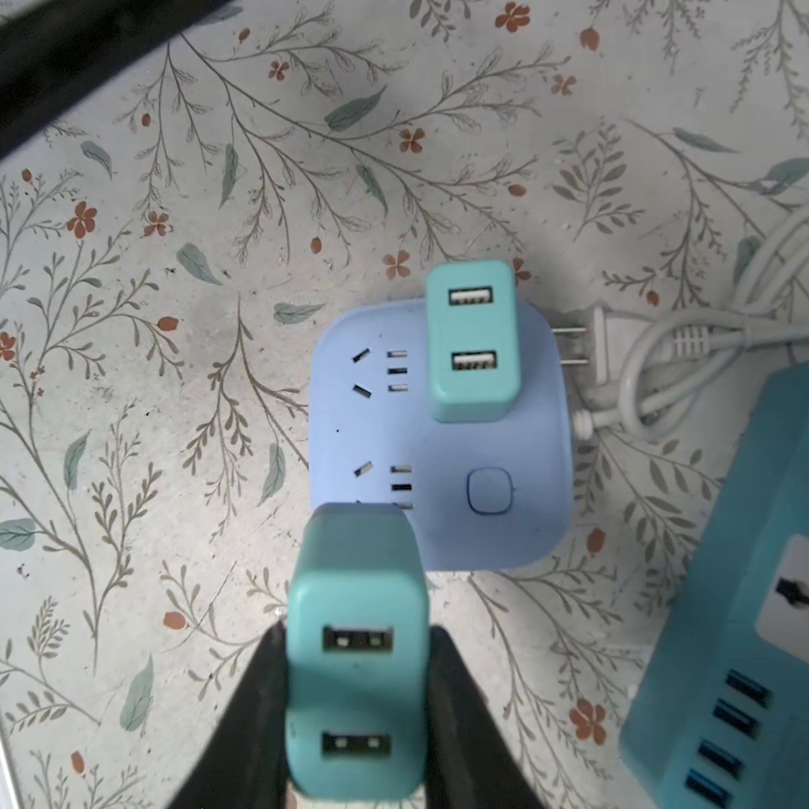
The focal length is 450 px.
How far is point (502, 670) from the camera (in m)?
0.180
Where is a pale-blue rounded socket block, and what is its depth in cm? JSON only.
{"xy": [506, 518], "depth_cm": 16.2}
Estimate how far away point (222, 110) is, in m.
0.250
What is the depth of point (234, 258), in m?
0.233
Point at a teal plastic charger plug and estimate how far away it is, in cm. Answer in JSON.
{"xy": [351, 560], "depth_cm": 8.2}
